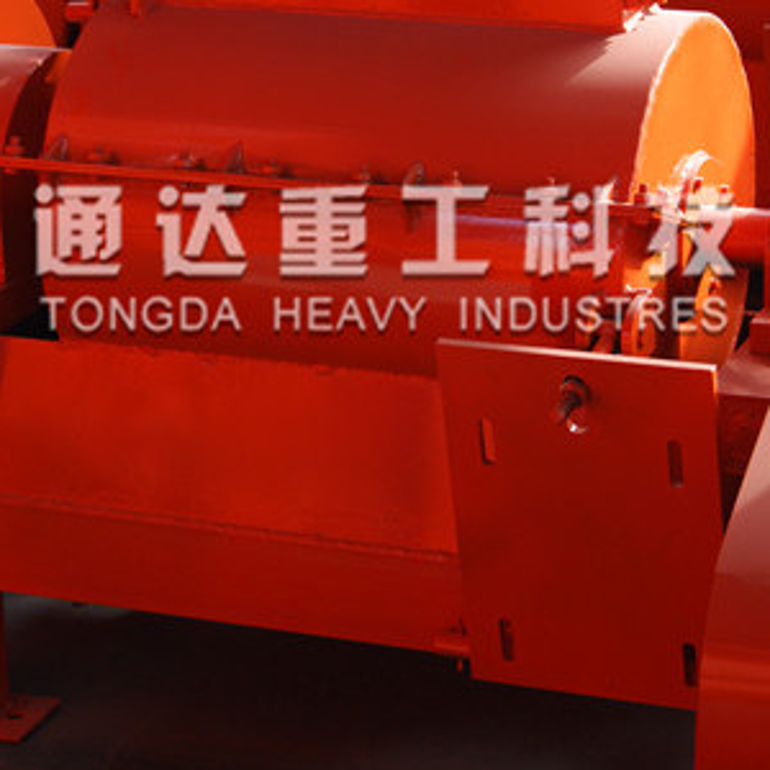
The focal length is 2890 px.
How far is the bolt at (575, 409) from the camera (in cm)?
288.9
